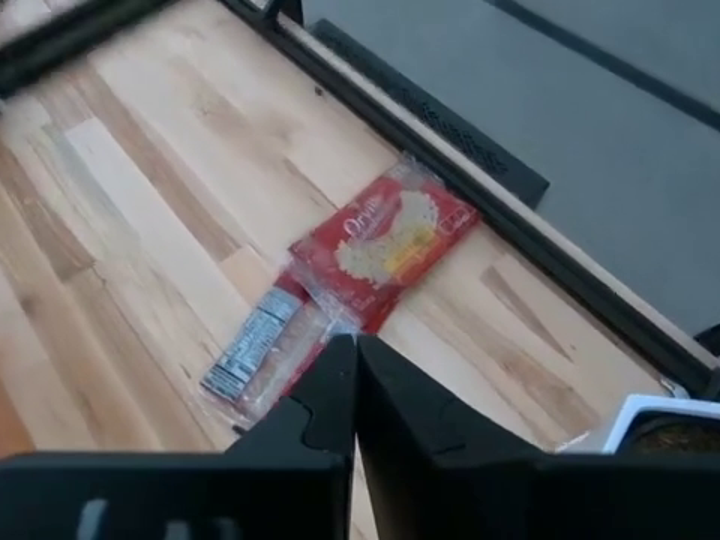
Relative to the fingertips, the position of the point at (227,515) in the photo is lower.
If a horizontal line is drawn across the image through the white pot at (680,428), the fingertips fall above it.
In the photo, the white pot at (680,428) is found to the right of the gripper.
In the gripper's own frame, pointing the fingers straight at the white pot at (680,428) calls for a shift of 20.7 cm right and 12.8 cm down.
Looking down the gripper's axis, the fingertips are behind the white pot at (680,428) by 13.5 cm.
